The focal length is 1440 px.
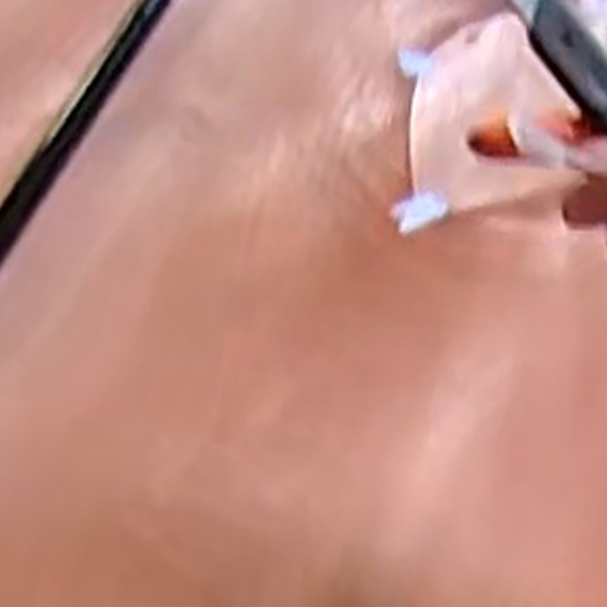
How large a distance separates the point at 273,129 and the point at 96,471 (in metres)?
0.200

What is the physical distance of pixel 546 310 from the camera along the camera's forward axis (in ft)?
2.156

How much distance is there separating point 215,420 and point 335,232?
110 millimetres

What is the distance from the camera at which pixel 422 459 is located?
63.1 centimetres

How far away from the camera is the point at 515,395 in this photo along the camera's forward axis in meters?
0.643

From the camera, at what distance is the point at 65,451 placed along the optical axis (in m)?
0.635

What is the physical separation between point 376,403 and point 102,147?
19.2 centimetres

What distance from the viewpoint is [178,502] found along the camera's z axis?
626 millimetres

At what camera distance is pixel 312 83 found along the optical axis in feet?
2.398

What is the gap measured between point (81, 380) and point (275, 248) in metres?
0.111

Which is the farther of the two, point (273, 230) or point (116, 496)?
point (273, 230)

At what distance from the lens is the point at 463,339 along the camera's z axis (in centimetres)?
65.1

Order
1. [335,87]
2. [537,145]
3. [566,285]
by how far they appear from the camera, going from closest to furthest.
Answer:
1. [537,145]
2. [566,285]
3. [335,87]

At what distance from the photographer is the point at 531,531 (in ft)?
2.033

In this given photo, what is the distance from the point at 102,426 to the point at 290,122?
18.6cm

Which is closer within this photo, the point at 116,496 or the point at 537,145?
the point at 537,145

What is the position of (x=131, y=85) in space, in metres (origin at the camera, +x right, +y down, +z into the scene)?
(-0.087, -0.110, 0.727)

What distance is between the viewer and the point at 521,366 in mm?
649

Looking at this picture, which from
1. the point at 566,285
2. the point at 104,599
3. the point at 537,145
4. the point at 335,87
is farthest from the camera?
the point at 335,87

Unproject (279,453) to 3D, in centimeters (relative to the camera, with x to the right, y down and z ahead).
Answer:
(-1.1, 6.7, 63.8)

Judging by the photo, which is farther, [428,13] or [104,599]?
[428,13]

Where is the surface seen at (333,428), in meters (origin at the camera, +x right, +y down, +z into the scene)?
(0.013, 0.056, 0.643)

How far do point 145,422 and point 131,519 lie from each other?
0.153ft
